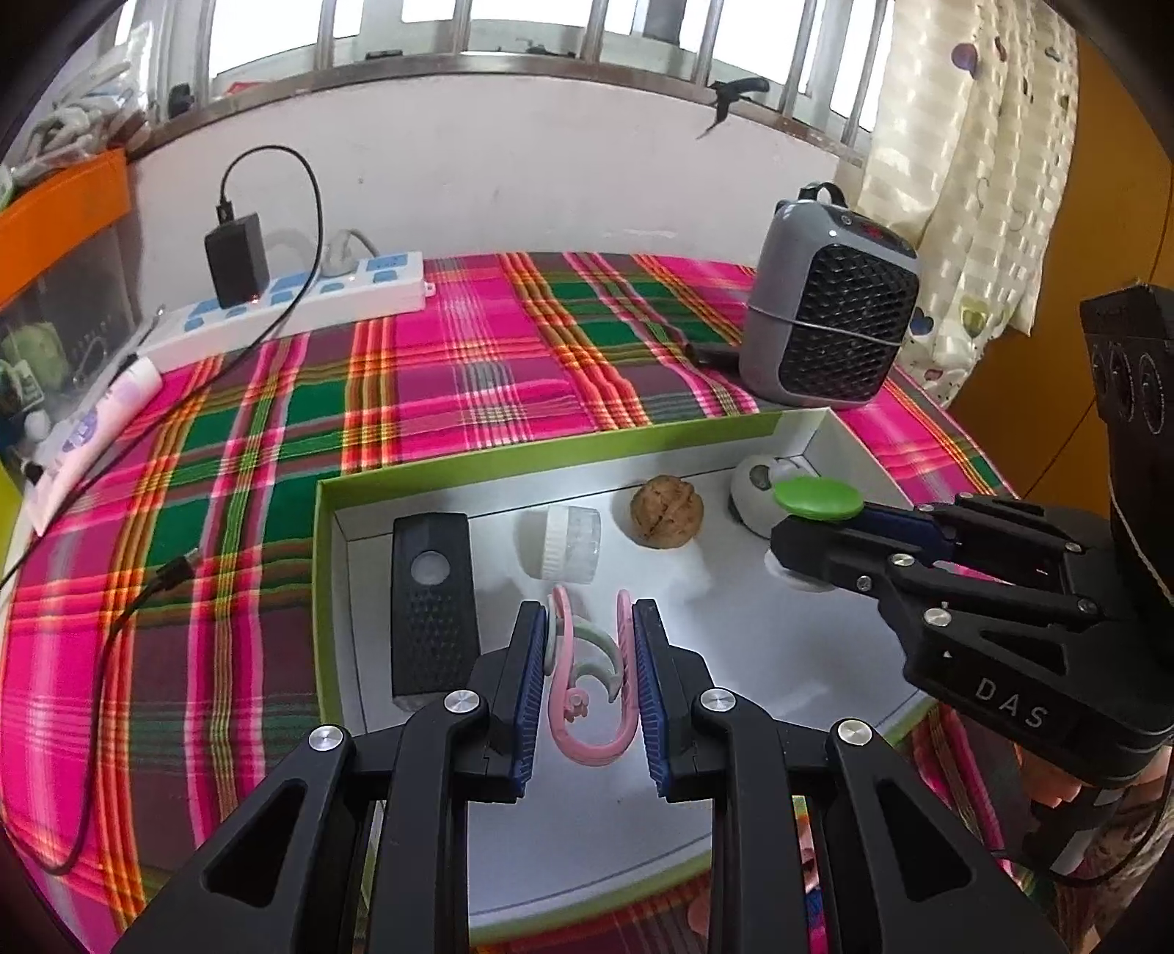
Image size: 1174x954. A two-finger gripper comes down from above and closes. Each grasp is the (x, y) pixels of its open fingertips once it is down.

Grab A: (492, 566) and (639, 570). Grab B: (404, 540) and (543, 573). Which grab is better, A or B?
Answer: A

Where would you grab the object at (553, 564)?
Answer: [[512, 558], [621, 568]]

